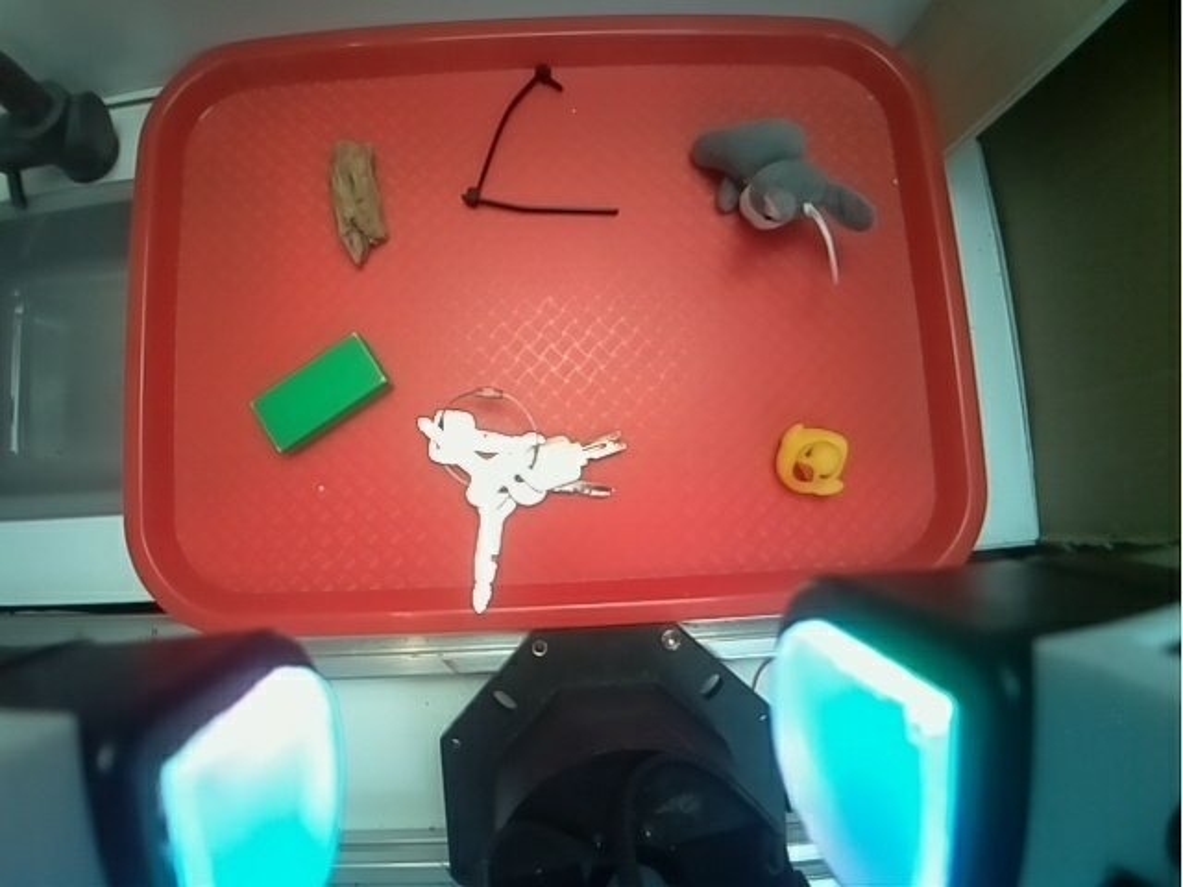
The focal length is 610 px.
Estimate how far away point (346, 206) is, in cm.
31.3
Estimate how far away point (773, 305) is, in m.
0.32
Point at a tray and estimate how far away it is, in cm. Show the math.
Pixel: (671, 324)
Edges: (129, 343), (964, 305)
Apparent size = √((964 - 129)² + (343 - 305)²) = 836 px
Actual size ≈ 42.8 cm
Distance from the camera = focal length · actual size / apparent size = 610 · 42.8 / 836 = 31.2 cm
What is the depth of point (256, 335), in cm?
31.3
